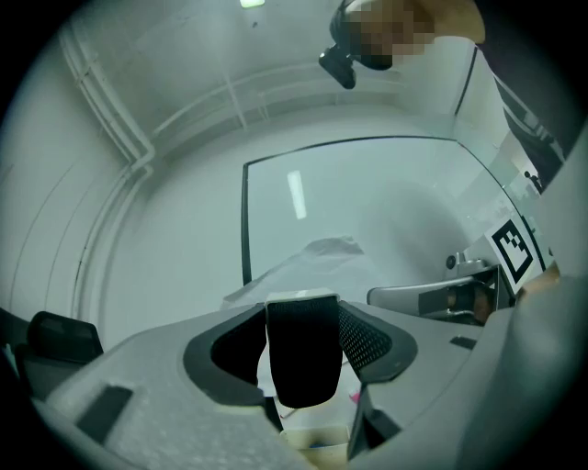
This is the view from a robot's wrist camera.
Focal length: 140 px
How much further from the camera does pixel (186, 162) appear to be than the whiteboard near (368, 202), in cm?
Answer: Pixel (186, 162) is 119.3 centimetres farther back.
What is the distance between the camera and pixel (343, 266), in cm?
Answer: 24.2 centimetres.
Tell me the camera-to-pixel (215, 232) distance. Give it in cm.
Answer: I'd estimate 80.1 centimetres.
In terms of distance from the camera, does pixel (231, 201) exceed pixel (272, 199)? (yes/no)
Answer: Yes
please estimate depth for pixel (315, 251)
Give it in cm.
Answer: About 25.9 centimetres.
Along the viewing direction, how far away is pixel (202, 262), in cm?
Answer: The camera is 71.5 centimetres from pixel (202, 262).
